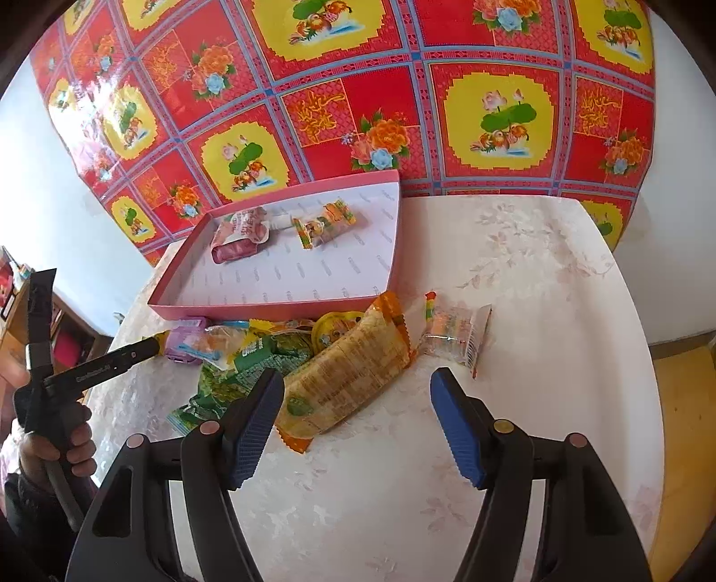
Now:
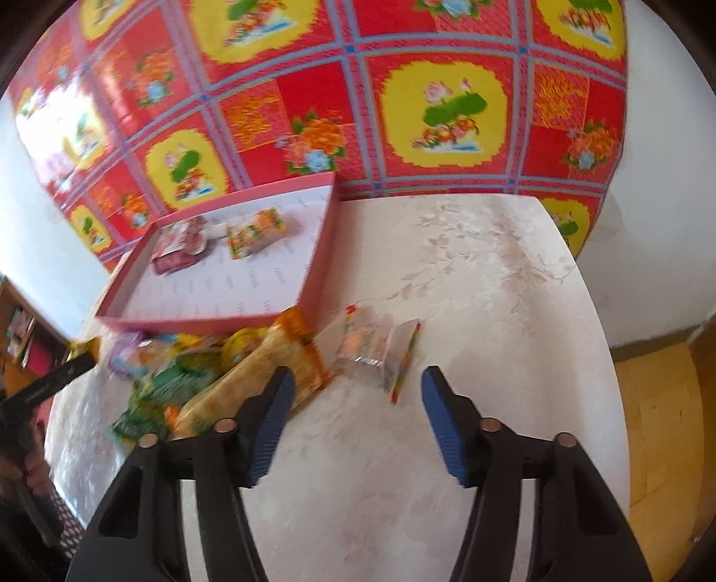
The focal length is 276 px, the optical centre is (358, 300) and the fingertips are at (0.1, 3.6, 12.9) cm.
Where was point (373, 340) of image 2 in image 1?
[457, 322]
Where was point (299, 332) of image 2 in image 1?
[392, 314]
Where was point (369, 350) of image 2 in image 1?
[455, 331]
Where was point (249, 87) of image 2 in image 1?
[316, 85]
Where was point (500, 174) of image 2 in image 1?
[545, 178]
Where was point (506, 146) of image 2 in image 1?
[552, 152]
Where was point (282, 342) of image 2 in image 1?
[380, 323]
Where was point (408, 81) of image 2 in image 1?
[468, 89]
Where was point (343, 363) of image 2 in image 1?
[430, 342]
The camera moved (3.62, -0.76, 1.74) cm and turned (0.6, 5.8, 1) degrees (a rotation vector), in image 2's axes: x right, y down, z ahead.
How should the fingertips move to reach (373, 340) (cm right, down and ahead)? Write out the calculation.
In image 1: (457, 322)
Lens distortion: too large to triangulate
Depth by eye ≈ 15.0 cm
Right of the camera = (x - centre x) * depth / focal length = (373 - 358) * 15.0 / 276 = 0.8 cm
Down from the camera = (y - centre y) * depth / focal length = (340 - 300) * 15.0 / 276 = 2.2 cm
Offset = (right, down, depth) - fingertips = (0.8, 2.2, 15.0) - (0.1, 3.6, 12.9) = (0.7, -1.4, 2.1) cm
Between the fingers? no
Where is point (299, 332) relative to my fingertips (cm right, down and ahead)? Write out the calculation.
In image 1: (392, 314)
Lens distortion: small
Without the rotation = (392, 314) rotated by (-0.6, -5.8, -1) degrees = (364, 316)
Parallax in x = 364 - 299 = 65 px
Pixels from centre = 364 - 358 = 6 px
Depth = (focal length * move right - pixels from centre * move ahead) / parallax = (276 * 3.62 - 6 * 1.74) / 65 = (999.12 - 10.44) / 65 = 988.68 / 65 = 15.2 cm
Right of the camera ≈ -3.4 cm
Down from the camera ≈ 1.8 cm
Offset = (right, down, depth) - fingertips = (-3.4, 1.8, 15.2) - (0.1, 3.6, 12.9) = (-3.5, -1.8, 2.3) cm
Between the fingers? no
